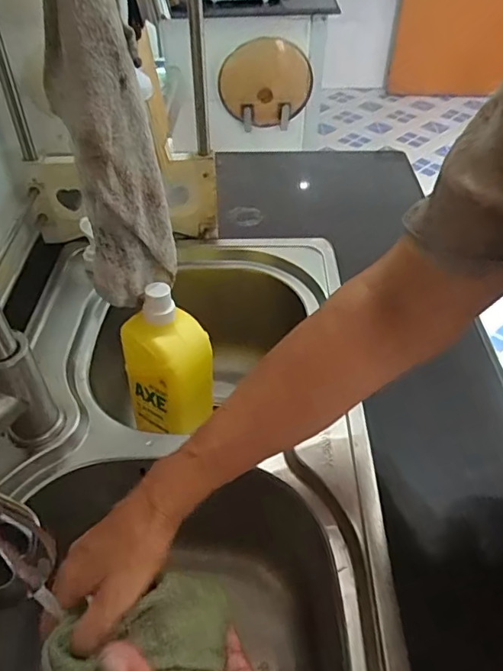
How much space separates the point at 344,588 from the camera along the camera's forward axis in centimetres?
40.1

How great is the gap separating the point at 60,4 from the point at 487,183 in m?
0.31

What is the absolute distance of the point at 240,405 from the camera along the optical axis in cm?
38.0

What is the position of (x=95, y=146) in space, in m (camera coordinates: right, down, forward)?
(-0.126, -0.151, 0.415)

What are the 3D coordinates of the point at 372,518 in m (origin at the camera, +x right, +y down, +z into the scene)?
(0.099, 0.152, 0.435)

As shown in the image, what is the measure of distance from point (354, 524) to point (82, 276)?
19.34 inches

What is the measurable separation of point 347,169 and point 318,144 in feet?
6.30

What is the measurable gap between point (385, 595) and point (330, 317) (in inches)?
8.33

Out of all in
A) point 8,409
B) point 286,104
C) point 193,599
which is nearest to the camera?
point 193,599

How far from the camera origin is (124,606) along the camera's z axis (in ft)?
1.07

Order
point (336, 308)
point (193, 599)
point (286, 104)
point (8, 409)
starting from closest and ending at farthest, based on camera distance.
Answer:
point (193, 599) < point (336, 308) < point (8, 409) < point (286, 104)

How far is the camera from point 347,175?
861 mm

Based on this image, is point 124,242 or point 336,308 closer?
point 336,308

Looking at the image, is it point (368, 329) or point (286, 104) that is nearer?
point (368, 329)

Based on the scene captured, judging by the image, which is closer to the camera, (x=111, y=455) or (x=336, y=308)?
(x=336, y=308)

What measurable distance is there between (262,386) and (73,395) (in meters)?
0.26

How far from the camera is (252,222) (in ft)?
2.54

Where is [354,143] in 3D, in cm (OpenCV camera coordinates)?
(52.8, -99.6, 276.5)

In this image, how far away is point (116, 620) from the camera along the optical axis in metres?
0.32

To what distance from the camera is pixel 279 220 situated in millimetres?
773

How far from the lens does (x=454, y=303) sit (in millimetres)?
362

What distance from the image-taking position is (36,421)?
0.47 m

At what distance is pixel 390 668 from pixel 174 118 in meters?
1.56
